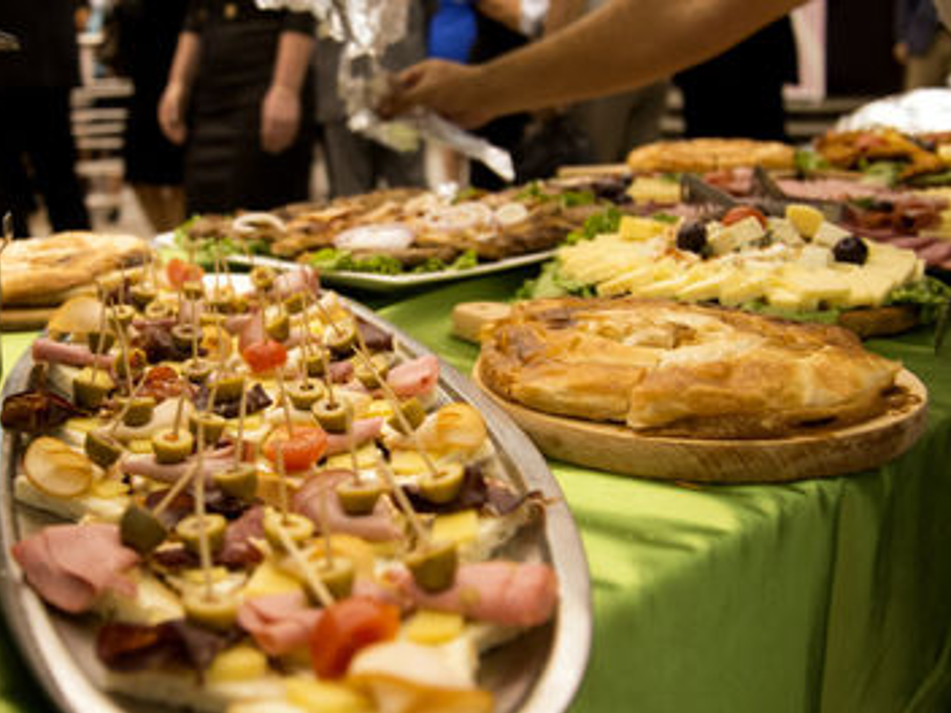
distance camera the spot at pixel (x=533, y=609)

29.1 in

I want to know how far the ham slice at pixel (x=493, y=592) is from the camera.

29.3 in

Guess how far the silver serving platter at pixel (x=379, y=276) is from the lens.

55.0 in

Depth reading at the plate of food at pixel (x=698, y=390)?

38.3 in

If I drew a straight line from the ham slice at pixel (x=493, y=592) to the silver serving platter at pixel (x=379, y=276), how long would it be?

26.8 in

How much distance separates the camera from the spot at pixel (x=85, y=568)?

29.9 in

